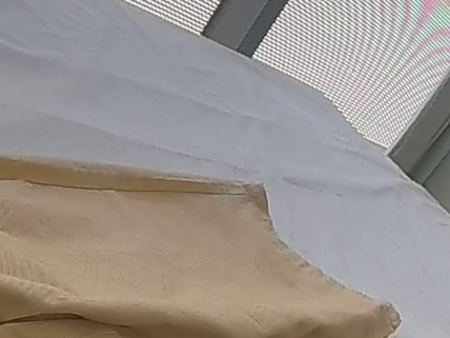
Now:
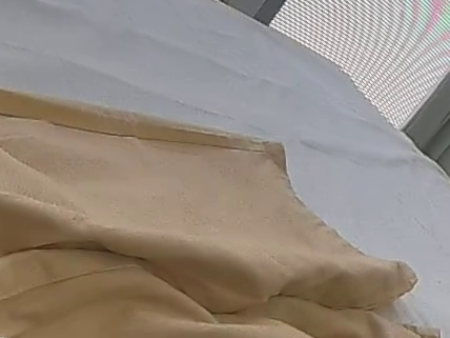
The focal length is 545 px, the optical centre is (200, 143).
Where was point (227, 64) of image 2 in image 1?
[209, 102]
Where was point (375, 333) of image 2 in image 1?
out of view
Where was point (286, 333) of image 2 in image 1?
out of view
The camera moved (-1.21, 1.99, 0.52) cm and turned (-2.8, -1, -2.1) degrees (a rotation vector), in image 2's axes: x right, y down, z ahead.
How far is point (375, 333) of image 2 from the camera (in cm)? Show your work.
Same point in image 1: out of view, so can't triangulate
Depth ≈ 39.4 cm
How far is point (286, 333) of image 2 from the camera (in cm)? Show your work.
Same point in image 1: out of view, so can't triangulate
Depth ≈ 27.5 cm
